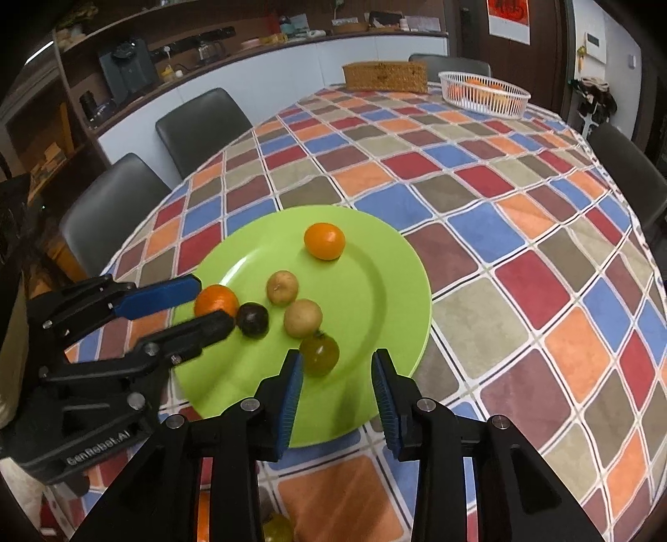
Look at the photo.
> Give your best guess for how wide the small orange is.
3.6 cm
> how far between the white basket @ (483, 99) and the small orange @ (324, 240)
Close to 61.3 cm.
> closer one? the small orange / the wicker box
It looks like the small orange is nearer.
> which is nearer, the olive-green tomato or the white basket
The olive-green tomato.
